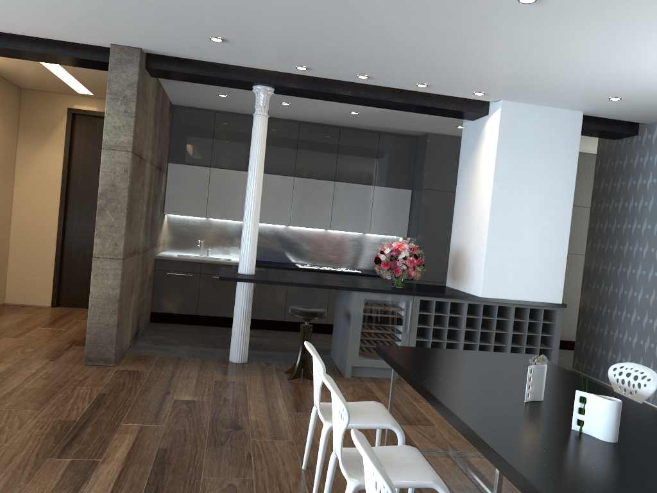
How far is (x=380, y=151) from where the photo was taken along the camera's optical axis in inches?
332

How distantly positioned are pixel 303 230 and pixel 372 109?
2.42 metres

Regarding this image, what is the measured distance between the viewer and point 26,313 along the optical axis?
24.4 feet

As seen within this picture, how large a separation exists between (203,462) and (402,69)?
366 cm

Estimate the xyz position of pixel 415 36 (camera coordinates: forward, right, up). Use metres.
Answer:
(4.25, 0.65, 1.57)

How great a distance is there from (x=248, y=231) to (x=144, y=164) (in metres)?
1.35

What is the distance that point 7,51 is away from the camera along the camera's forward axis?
547cm

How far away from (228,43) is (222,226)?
12.9 feet

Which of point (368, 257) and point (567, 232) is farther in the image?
point (368, 257)

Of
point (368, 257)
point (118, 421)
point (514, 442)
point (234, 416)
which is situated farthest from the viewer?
point (368, 257)

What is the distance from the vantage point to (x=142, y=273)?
6.64 meters

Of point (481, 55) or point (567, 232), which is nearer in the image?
point (481, 55)

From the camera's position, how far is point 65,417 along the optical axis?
13.1 feet

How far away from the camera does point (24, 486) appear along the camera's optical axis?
3002 millimetres

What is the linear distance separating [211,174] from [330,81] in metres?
2.84

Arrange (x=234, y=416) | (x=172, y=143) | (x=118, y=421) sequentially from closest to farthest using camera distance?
(x=118, y=421) < (x=234, y=416) < (x=172, y=143)

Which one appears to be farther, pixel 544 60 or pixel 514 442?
pixel 544 60

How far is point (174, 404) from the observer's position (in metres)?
4.51

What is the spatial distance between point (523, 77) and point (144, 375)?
4.34m

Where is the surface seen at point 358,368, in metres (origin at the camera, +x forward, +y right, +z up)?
(5.91, 0.31, -1.27)

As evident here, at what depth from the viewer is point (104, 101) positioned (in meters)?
8.01

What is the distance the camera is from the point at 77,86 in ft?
25.3

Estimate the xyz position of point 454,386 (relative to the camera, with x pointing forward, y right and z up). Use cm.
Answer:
(306, 68, -75)
